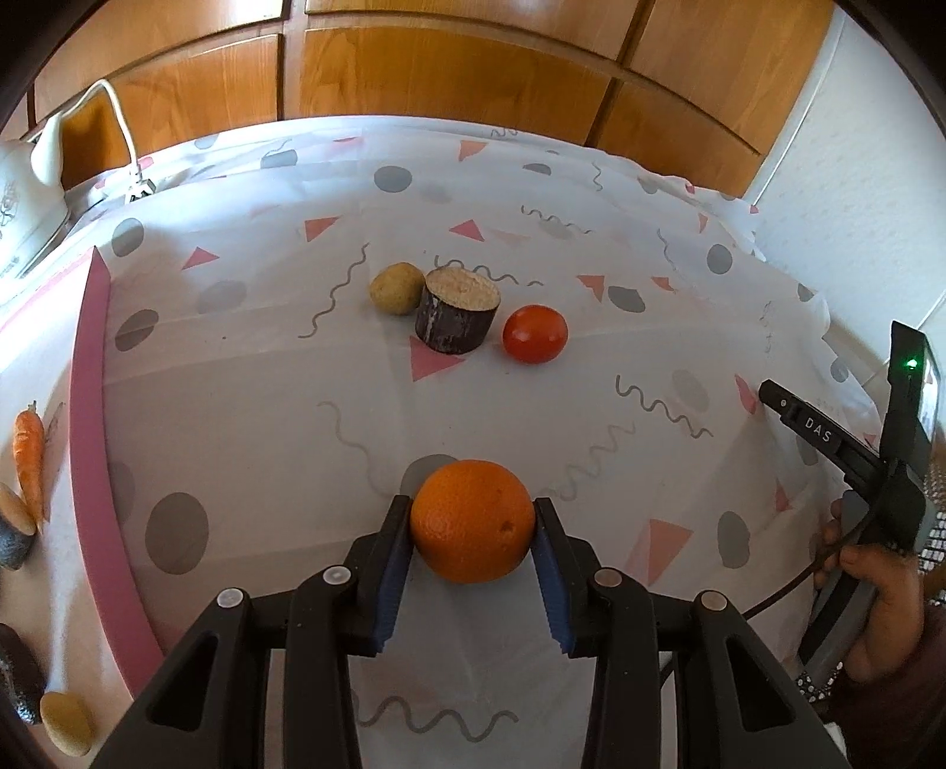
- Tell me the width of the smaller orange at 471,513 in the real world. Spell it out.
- thirty-six millimetres
